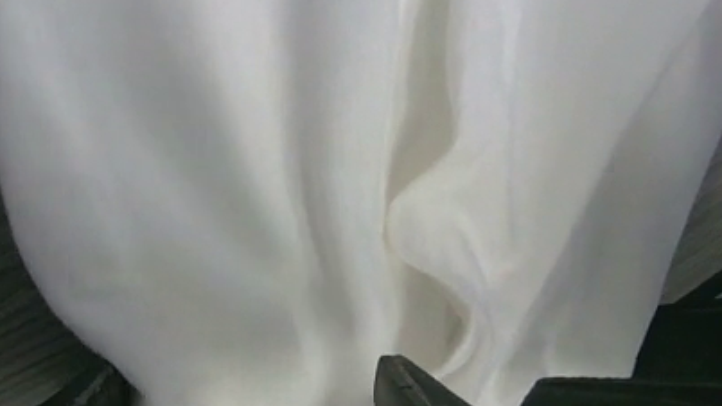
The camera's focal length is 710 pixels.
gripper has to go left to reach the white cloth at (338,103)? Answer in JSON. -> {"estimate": false}
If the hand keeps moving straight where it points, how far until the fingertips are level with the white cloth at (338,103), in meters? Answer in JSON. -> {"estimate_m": 0.038}
